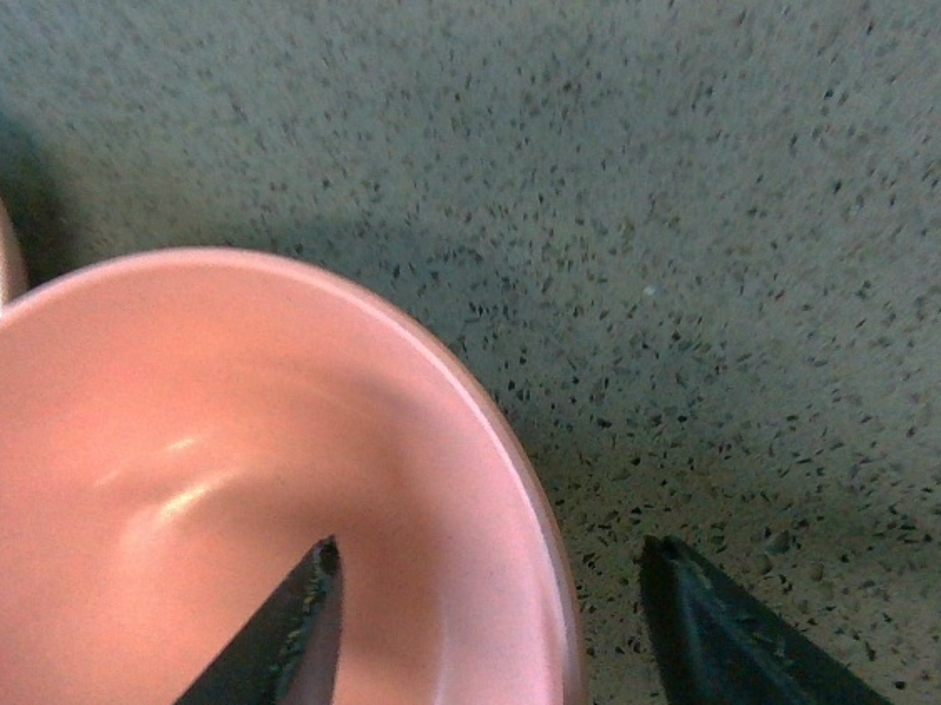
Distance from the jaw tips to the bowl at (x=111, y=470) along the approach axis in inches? That'd be 2.0 inches.
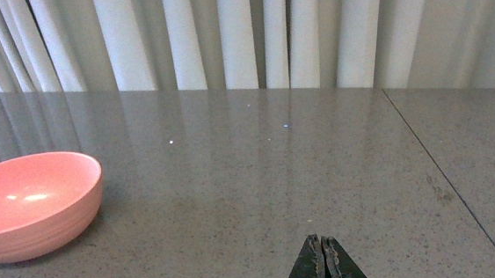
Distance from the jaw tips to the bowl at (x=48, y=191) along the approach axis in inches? That'd be 9.5 inches.
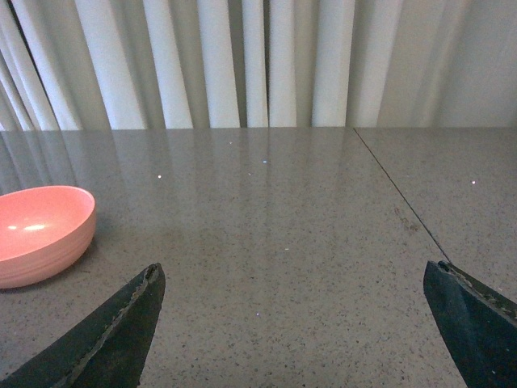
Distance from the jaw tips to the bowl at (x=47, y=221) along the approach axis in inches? That'd be 9.5 inches.
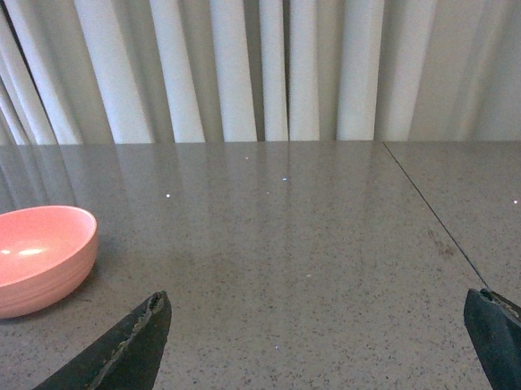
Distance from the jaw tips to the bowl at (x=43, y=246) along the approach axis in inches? That'd be 9.5 inches.
